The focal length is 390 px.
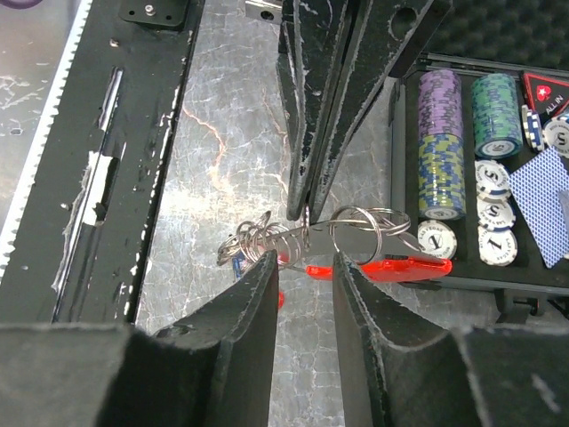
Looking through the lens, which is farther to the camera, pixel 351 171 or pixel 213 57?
pixel 213 57

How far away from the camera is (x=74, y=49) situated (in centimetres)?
42.0

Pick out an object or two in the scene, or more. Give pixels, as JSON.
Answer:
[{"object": "short chain", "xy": [257, 238]}, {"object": "keyring", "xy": [368, 233]}, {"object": "long red tag", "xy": [397, 269]}]

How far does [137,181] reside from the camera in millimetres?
382

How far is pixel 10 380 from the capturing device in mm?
33

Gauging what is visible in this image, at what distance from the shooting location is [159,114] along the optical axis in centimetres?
40.2

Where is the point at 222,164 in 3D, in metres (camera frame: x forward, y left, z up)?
(0.388, 0.061, 0.049)

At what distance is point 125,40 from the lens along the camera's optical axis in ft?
1.39

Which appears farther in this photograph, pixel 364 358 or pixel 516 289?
pixel 516 289

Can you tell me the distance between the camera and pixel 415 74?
0.36 m

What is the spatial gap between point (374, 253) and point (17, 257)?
343 mm

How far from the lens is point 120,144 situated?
0.39m

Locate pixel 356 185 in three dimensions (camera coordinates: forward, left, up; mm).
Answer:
(381, -72, 28)

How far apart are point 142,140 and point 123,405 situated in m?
0.39

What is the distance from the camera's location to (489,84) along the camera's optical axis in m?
0.34

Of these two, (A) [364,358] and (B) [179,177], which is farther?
(B) [179,177]

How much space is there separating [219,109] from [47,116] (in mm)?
169

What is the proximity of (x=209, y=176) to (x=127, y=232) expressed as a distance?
92 mm
